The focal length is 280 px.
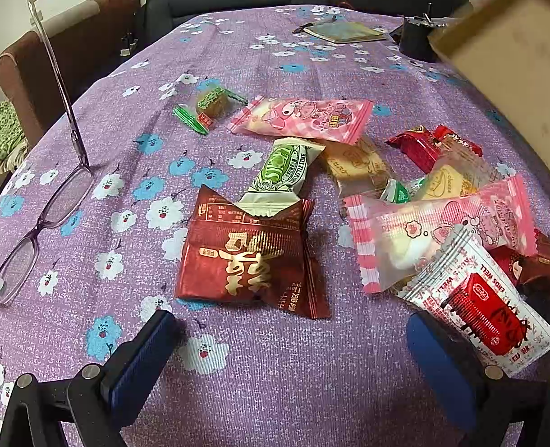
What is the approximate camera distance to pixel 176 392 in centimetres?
9.3

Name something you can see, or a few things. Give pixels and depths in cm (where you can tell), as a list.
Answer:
- white-and-red sachet (480, 300): 8.0 cm
- dark red packet (250, 259): 10.4 cm
- green-white packet (281, 173): 14.0 cm
- purple flowered tablecloth (295, 417): 8.7 cm
- thin book (345, 31): 33.9 cm
- brown chair (70, 47)

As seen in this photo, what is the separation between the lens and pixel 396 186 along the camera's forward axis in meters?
0.13

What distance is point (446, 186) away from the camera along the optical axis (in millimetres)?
118

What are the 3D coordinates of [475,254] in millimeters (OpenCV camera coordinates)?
(75, 11, 84)

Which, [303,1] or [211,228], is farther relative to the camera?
[303,1]

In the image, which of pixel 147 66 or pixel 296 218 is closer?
pixel 296 218

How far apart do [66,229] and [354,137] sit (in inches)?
7.39

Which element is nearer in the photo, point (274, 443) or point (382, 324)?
point (274, 443)

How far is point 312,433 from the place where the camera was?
0.08 metres

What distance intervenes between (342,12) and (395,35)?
0.18m

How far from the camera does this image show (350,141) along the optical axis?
0.456ft

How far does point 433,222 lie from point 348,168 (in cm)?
6.5

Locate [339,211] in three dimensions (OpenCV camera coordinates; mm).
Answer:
(34, -6, 144)

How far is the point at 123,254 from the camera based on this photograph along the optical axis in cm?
13.4

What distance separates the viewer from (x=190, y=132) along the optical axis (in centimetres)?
19.6

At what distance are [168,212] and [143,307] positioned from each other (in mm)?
57

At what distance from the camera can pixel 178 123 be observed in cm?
20.3
